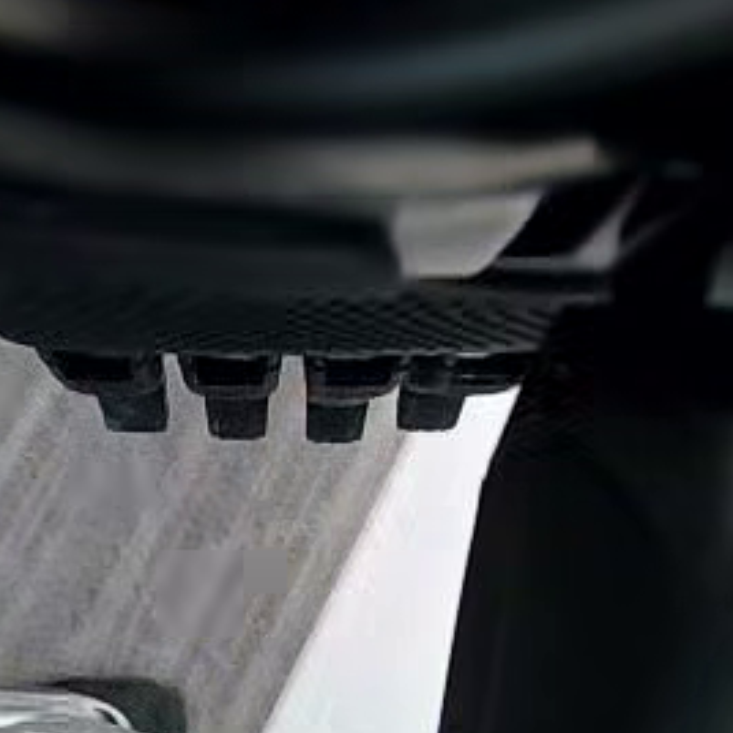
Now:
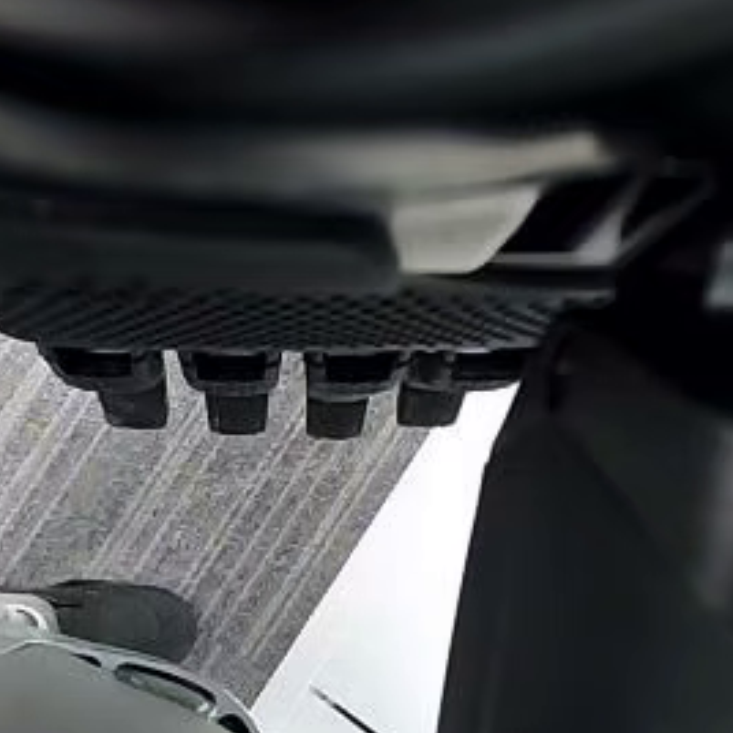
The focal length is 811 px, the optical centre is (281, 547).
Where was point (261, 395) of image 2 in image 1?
on the gripper
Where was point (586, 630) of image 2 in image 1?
on the gripper
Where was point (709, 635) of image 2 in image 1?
on the gripper
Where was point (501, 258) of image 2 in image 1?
on the gripper
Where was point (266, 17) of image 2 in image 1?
on the gripper
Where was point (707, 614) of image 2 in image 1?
on the gripper
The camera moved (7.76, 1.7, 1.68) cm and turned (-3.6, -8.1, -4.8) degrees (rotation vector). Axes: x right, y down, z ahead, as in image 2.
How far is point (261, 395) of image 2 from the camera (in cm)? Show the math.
Same point in image 1: it moves with the camera, so can't triangulate
Depth ~ 11.7 cm
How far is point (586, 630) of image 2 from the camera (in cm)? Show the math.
Same point in image 1: it moves with the camera, so can't triangulate
Depth ~ 5.0 cm
